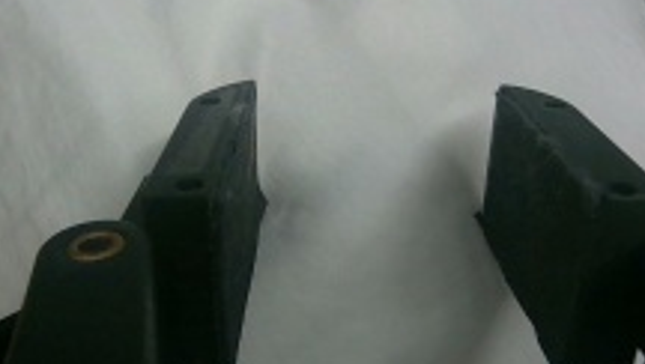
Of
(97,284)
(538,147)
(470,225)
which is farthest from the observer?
(470,225)

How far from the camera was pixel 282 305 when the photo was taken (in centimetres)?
10.5

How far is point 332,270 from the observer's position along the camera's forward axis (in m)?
0.107

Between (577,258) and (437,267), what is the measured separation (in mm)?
35

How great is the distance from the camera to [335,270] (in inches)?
4.21

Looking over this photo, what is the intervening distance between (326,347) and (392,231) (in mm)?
22

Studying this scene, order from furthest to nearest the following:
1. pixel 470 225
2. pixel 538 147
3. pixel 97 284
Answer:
1. pixel 470 225
2. pixel 538 147
3. pixel 97 284

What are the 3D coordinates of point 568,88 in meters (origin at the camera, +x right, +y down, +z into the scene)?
(0.052, -0.020, 0.135)

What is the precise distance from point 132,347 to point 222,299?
21mm

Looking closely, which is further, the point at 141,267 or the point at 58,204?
the point at 58,204

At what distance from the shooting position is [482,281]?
10.9 centimetres

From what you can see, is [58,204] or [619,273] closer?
[619,273]

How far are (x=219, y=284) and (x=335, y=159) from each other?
4.3 centimetres

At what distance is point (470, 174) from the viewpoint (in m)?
0.117

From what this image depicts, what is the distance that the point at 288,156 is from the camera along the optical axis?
0.379 feet

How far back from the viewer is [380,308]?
10.5 centimetres

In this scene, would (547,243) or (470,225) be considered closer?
(547,243)

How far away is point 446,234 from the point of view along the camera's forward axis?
4.38 inches

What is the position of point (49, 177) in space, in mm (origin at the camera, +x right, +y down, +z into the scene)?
(-48, -1, 114)

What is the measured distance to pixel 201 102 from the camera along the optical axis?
9.8cm

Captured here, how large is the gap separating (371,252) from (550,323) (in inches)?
1.29

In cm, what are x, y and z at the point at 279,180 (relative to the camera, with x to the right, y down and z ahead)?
(-0.8, 0.0, 11.4)
